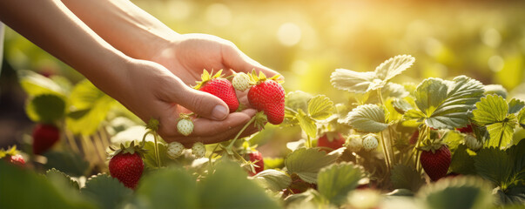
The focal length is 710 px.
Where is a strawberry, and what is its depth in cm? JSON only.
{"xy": [267, 97], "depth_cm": 55.8}
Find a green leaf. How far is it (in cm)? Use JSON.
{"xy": [447, 101], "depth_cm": 54.2}
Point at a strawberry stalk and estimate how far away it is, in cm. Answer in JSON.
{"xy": [390, 135], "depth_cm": 57.6}
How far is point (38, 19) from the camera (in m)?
0.60
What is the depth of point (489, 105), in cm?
52.6
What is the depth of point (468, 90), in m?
0.54
